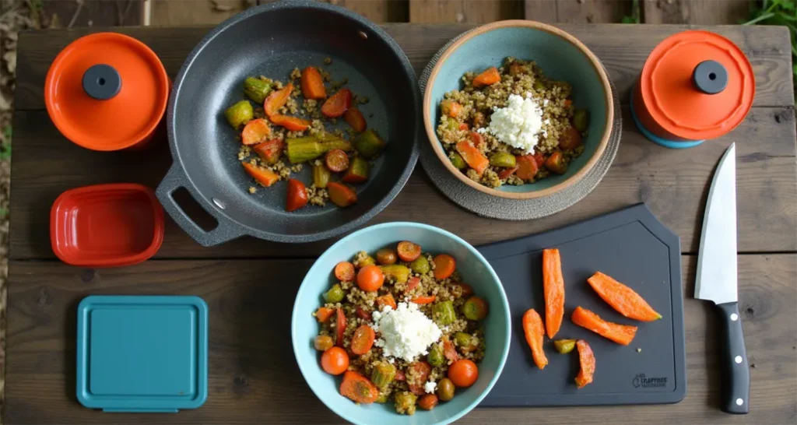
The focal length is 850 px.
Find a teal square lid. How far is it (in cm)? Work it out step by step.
Pixel: (141, 353)
Edge pixels: (77, 352), (206, 353)
Size in the image = √((206 - 77)² + (353 - 352)²) = 129 px
Real size ≈ 15.6 cm
Distance = focal length × real size / size in the image = 850 × 15.6 / 129 = 102.8 cm
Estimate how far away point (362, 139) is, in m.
1.034
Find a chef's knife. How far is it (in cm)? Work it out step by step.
Pixel: (724, 280)
Edge pixels: (726, 151), (733, 412)
Size in the image = √((733 - 726)² + (412 - 151)²) = 261 px
Real size ≈ 31.6 cm
Distance = focal length × real size / size in the image = 850 × 31.6 / 261 = 102.9 cm
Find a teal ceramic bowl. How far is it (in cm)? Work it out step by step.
Pixel: (552, 65)
Edge pixels: (439, 53), (611, 126)
Size in the image = √((611 - 439)² + (126 - 53)²) = 187 px
Real size ≈ 22.0 cm
Distance = focal length × real size / size in the image = 850 × 22.0 / 187 = 100.0 cm
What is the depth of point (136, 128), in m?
0.964
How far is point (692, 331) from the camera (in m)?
1.040
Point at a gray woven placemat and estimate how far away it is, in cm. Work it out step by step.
Pixel: (506, 204)
Edge pixels: (423, 167), (600, 178)
Size in the image = √((600 - 423)² + (178 - 167)²) = 177 px
Real size ≈ 21.6 cm
Distance = focal length × real size / size in the image = 850 × 21.6 / 177 = 103.7 cm
